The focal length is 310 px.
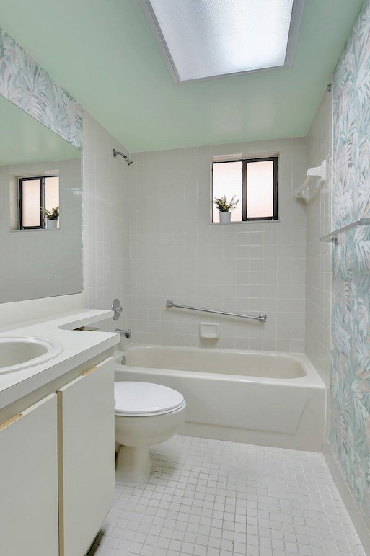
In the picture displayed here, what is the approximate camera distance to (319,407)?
6.16 ft

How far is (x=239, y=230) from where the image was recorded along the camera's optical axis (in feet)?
8.94

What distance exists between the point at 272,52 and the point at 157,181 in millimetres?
1516

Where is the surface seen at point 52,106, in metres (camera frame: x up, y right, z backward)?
(0.97, -0.75, -1.71)

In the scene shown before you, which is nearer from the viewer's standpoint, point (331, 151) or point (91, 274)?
point (331, 151)

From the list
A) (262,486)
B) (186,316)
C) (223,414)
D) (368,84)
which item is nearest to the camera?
(368,84)

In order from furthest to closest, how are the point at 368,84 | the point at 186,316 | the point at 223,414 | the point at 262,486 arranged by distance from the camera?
the point at 186,316, the point at 223,414, the point at 262,486, the point at 368,84

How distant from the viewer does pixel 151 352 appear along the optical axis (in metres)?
2.78

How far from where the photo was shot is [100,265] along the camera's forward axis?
7.59 ft

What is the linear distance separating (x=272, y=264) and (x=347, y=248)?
1205 millimetres

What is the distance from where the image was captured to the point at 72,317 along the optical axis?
1.64 m

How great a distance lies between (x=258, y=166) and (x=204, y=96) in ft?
3.40

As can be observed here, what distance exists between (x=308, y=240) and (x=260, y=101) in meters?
1.09

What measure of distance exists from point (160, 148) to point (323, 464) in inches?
105

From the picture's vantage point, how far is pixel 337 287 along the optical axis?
5.34 feet

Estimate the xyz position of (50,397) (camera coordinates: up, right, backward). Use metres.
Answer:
(-0.32, -0.36, -0.80)

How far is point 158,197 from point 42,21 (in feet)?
5.33

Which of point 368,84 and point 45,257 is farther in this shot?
point 45,257

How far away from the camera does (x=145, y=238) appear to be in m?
2.90

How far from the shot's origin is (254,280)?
2.70 meters

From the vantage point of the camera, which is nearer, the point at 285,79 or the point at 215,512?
the point at 215,512

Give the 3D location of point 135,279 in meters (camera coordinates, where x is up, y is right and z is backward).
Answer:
(-0.01, -0.47, -2.93)

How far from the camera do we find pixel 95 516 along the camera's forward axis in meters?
1.05
